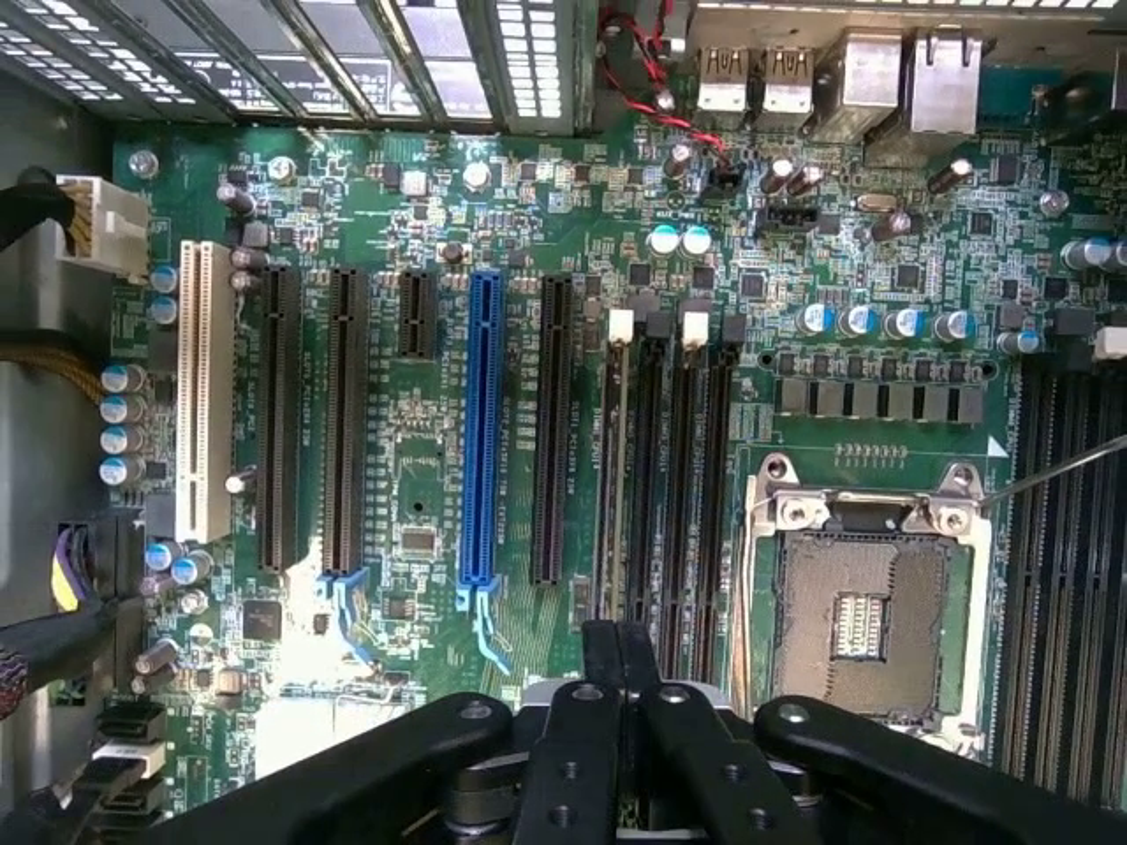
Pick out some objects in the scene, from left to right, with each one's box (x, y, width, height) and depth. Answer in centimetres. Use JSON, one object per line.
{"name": "black cable", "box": [0, 327, 107, 46], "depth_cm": 19.1}
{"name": "black cable", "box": [0, 599, 143, 121], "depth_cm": 14.7}
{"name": "white power connector", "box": [56, 176, 94, 107], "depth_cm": 18.8}
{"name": "black cable", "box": [67, 526, 33, 78], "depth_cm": 18.3}
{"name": "green computer motherboard", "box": [114, 84, 1013, 728], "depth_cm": 20.6}
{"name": "red wire", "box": [599, 0, 128, 160], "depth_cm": 17.8}

